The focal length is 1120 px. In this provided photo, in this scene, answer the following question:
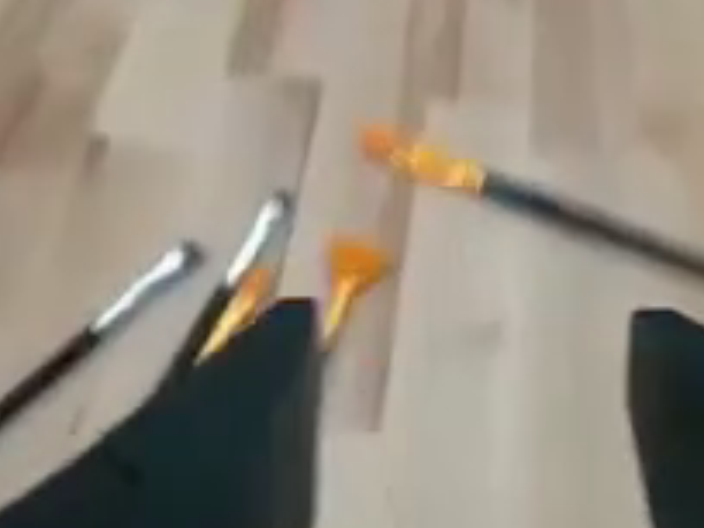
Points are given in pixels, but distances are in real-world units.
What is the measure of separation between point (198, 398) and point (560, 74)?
1.452 feet

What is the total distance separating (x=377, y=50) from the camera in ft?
1.658

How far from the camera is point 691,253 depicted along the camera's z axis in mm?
444

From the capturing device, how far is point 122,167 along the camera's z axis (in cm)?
45.3

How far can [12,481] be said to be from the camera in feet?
1.223

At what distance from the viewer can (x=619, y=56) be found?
0.513 m

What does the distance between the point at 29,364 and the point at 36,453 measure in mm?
34

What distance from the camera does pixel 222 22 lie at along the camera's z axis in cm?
50.8

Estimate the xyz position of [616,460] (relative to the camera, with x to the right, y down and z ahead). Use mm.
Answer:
(91, 67, 391)

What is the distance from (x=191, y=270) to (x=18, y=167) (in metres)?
0.086

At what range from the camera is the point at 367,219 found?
0.447 meters

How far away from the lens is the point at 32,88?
475 millimetres

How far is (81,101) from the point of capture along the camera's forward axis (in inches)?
18.64

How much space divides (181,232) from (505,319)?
0.129 m

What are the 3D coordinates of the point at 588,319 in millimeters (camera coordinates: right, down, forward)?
(89, 20, 426)

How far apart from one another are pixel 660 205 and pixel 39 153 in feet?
0.838

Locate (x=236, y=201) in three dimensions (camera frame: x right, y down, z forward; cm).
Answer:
(-4.6, -2.5, 44.7)

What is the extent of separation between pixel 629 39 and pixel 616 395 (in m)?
0.193
